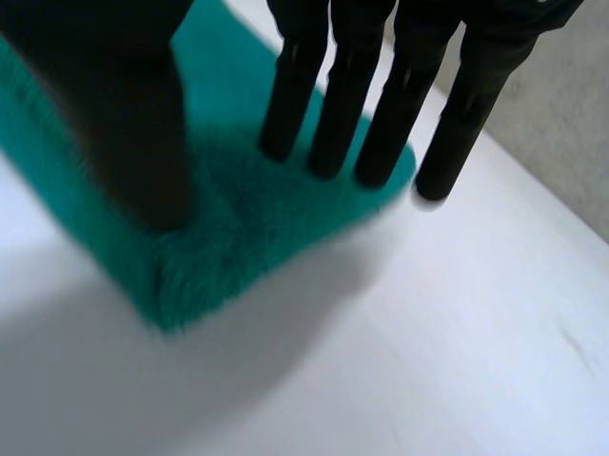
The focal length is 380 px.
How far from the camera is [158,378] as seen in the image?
4.48 inches

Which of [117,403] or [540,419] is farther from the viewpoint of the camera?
[540,419]

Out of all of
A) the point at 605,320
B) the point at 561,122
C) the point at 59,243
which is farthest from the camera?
the point at 561,122

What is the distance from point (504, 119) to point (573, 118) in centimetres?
8.9

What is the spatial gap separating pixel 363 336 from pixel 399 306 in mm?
37

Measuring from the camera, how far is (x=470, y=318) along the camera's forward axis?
22.1cm

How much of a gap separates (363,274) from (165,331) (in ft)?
0.35

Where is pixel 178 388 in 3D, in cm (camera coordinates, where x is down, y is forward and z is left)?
(5.0, 11.5, 3.8)

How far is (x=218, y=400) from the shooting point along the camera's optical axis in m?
0.12

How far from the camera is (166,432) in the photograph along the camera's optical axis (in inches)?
4.18

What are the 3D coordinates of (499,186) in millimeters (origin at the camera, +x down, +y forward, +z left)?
(-45, 438, -233)

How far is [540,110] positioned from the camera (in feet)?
1.83

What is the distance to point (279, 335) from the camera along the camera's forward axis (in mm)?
145

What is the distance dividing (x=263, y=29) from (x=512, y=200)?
0.33 m

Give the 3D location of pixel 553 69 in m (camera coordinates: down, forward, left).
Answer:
(-0.225, 0.537, -0.365)

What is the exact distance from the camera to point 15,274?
11.6cm

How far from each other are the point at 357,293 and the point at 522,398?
0.11m

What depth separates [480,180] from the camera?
412mm

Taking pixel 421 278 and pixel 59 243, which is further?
pixel 421 278

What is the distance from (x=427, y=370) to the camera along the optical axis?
0.572ft

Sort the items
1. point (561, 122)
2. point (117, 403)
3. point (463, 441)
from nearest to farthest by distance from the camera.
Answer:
1. point (117, 403)
2. point (463, 441)
3. point (561, 122)

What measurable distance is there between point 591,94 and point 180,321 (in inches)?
24.90

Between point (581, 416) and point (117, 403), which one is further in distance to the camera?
point (581, 416)
